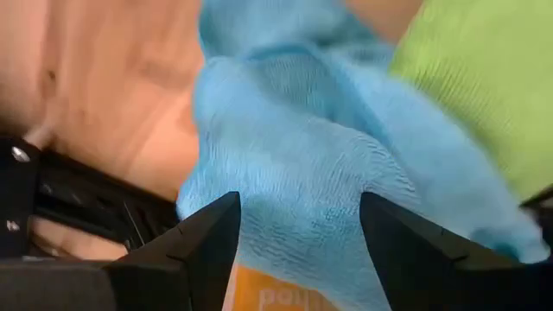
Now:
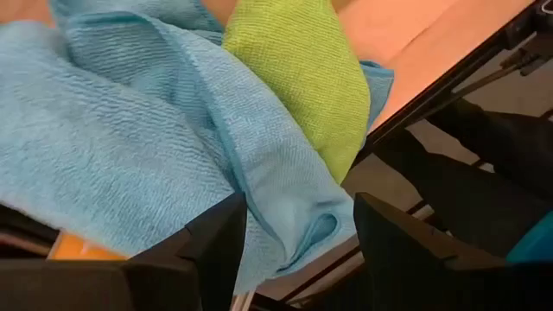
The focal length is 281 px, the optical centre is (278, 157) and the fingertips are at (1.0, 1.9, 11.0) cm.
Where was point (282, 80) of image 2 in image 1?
[474, 109]
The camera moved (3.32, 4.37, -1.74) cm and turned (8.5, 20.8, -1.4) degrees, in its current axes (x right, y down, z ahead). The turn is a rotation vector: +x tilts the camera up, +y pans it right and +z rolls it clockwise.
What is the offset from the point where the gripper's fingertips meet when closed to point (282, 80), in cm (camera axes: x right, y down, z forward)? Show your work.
In image 1: (474, 109)
Lens distortion: small
Corrected for the turn = (474, 109) rotated by (-8.5, -20.8, 1.4) degrees = (348, 159)
Disparity in y = 159 - 80 = 79 px
Pixels from centre = 159 - 157 = 2 px
Depth = (focal length × move down - pixels from centre × move ahead) / disparity = (281 × 4.37 - 2 × (-1.74)) / 79 = (1227.97 - (-3.48)) / 79 = 1231.45 / 79 = 15.6 cm
Right of the camera = (x - centre x) × depth / focal length = (282 - 278) × 15.6 / 281 = 0.2 cm
Down from the camera = (y - centre y) × depth / focal length = (80 - 157) × 15.6 / 281 = -4.3 cm
Offset = (right, down, depth) - fingertips = (0.2, -4.3, 15.6) - (1.0, 1.9, 11.0) = (-0.8, -6.2, 4.6) cm
Would closing now pinch that exact spot? no
